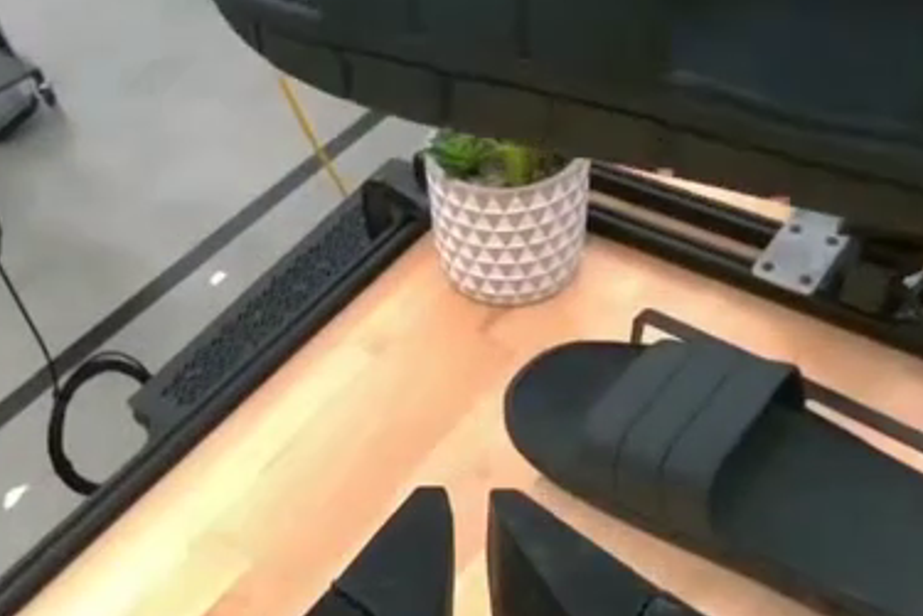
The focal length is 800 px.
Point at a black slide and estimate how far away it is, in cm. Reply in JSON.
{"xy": [673, 432], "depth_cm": 35.2}
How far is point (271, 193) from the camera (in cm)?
225.3
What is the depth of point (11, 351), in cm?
197.7
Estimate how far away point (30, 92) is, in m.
2.638
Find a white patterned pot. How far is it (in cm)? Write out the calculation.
Position in the image: (508, 227)
Edge pixels: (434, 232), (584, 232)
Size in pixels = 584 - 434 = 150 px
True size ~ 12.5 cm
Depth = focal length * true size / size in pixels = 800 * 12.5 / 150 = 66.7 cm
